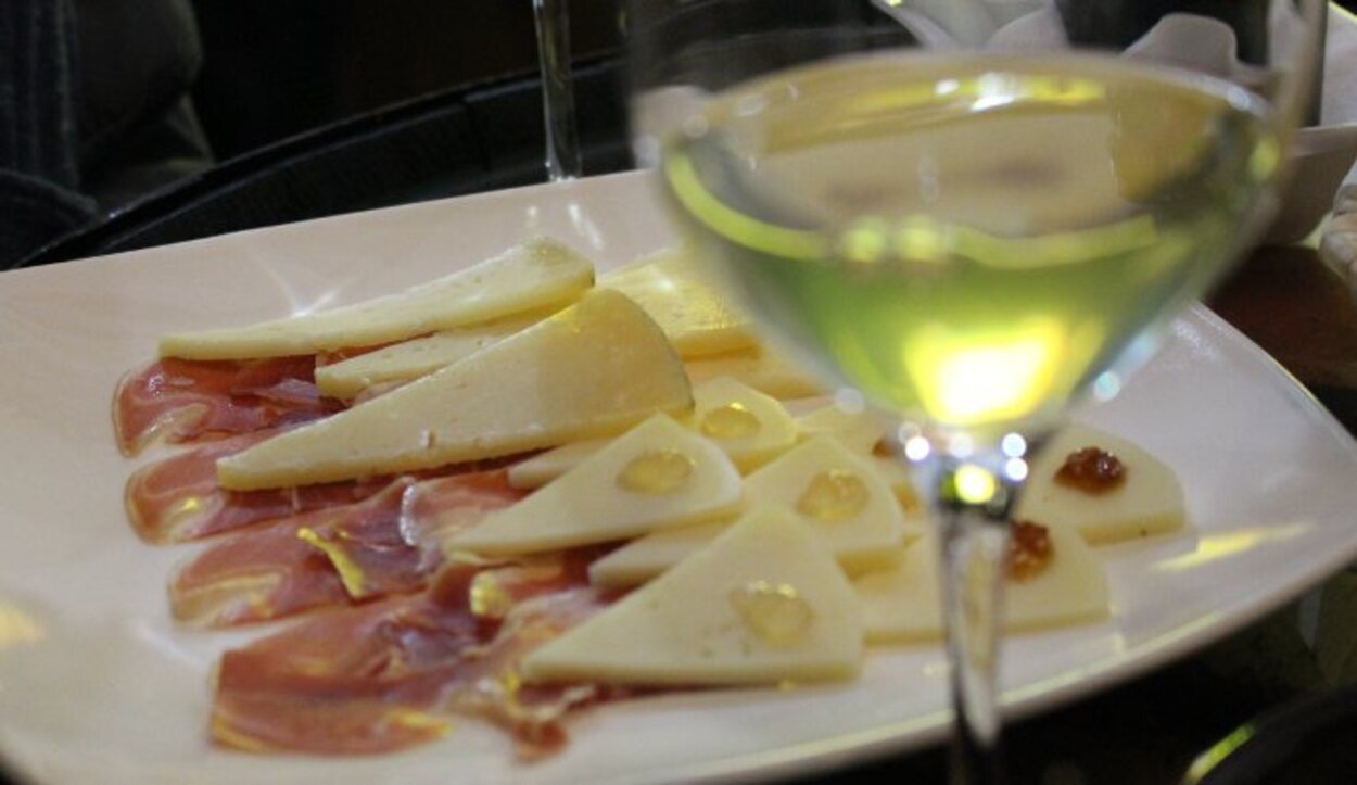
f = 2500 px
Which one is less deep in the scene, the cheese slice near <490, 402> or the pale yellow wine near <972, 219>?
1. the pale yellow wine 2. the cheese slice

1

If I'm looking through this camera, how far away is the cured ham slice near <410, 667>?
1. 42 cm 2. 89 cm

1

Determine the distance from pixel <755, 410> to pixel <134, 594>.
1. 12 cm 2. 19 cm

1

